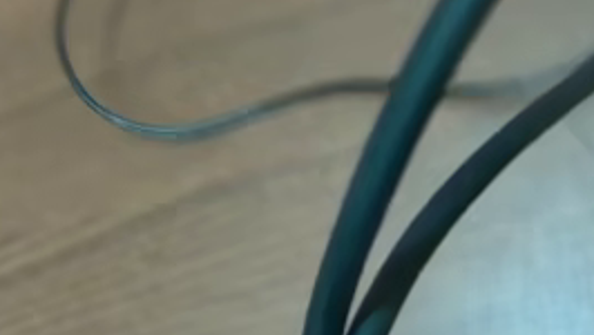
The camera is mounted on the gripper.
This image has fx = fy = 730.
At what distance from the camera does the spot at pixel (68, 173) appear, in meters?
0.473

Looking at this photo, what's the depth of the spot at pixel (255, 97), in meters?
0.424

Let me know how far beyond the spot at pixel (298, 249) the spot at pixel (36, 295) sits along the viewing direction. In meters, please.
0.071

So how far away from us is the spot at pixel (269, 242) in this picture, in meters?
0.392

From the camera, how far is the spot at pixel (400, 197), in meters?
0.366

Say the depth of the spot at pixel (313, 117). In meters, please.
0.403

